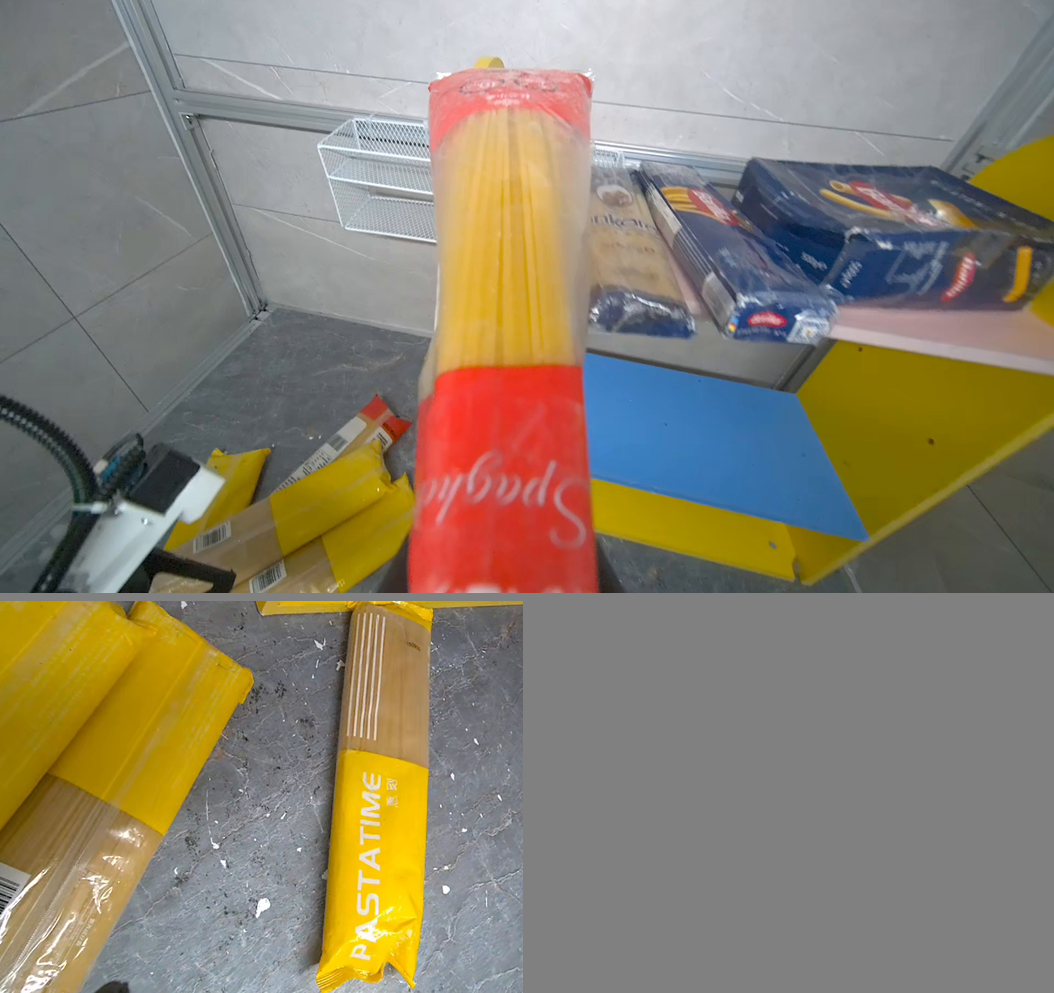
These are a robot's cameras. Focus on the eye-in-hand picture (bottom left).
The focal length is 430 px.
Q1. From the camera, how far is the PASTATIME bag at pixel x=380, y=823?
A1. 30.9 centimetres

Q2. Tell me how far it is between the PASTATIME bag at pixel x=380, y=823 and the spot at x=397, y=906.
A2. 5.6 centimetres

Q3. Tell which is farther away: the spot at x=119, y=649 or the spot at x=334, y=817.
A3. the spot at x=334, y=817

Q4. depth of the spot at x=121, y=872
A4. 26.7 centimetres

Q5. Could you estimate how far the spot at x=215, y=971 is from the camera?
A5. 29.2 centimetres

